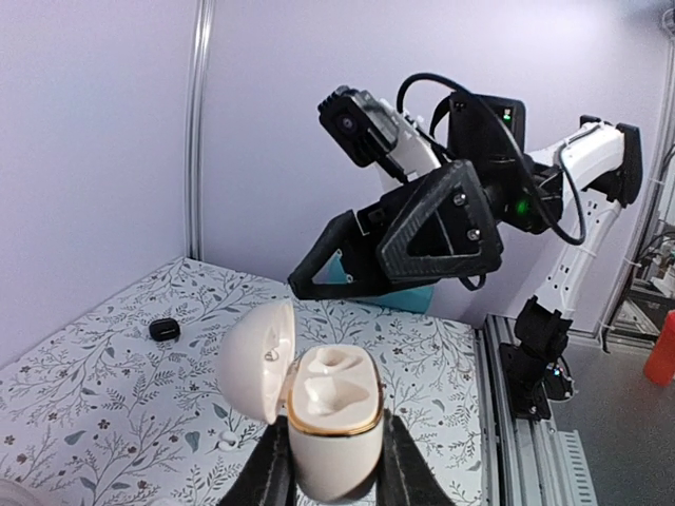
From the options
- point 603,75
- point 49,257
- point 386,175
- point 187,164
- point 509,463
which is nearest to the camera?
point 386,175

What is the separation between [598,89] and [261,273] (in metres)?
0.860

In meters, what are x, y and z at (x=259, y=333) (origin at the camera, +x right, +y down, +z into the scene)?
(-0.018, 0.021, 0.084)

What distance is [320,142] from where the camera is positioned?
0.722 metres

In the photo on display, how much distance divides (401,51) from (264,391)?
694mm

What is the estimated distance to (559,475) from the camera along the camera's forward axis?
34.6cm

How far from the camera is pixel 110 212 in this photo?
598 millimetres

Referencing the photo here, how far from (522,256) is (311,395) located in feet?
2.423

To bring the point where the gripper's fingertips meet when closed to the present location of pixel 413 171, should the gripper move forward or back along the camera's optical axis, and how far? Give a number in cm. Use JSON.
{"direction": "forward", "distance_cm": 15.0}

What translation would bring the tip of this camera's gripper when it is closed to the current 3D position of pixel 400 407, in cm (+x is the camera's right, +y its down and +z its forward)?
(9.4, 17.5, 38.1)

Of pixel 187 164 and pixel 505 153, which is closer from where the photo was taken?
pixel 505 153

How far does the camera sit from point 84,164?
0.514 m

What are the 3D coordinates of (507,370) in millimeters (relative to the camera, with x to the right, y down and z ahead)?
(299, 210, 548)

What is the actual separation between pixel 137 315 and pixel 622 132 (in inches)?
32.79

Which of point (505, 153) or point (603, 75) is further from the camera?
point (603, 75)

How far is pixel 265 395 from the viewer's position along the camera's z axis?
0.077 metres

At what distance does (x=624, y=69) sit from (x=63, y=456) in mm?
1102

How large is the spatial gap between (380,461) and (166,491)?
1.192ft

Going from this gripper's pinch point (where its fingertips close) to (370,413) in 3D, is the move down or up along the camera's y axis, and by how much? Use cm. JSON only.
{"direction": "up", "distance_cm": 1.7}

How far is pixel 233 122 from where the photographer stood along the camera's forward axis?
2.491ft

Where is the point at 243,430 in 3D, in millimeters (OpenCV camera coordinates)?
(-115, 230, 405)

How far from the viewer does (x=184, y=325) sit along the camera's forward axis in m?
0.596

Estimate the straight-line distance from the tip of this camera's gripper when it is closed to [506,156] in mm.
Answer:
248

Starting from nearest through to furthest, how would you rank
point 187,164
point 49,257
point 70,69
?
1. point 70,69
2. point 49,257
3. point 187,164

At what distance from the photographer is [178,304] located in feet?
2.150

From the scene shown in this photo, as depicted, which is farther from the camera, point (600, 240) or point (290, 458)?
point (600, 240)

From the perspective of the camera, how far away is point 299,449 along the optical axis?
0.233 feet
